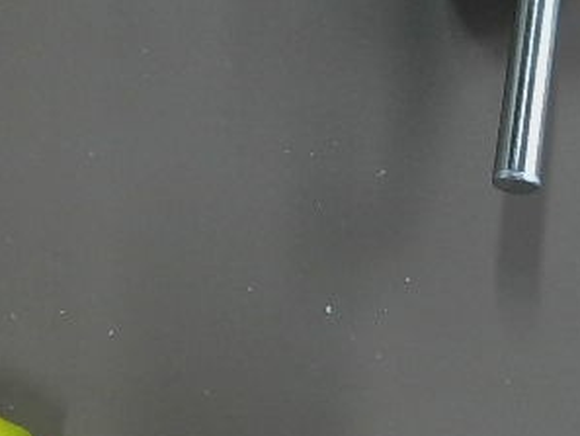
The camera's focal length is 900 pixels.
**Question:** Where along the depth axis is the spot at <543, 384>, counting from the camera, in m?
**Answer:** It's roughly 0.378 m from the lens.

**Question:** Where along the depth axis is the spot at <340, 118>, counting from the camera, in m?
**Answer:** It's roughly 0.413 m from the lens.

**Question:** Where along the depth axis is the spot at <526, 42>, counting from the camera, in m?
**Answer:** It's roughly 0.354 m from the lens.

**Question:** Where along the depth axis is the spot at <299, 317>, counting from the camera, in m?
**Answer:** It's roughly 0.402 m from the lens.

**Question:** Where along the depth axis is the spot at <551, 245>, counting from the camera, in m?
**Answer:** It's roughly 0.386 m from the lens.

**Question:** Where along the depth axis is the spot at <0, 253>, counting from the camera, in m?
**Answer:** It's roughly 0.431 m from the lens.

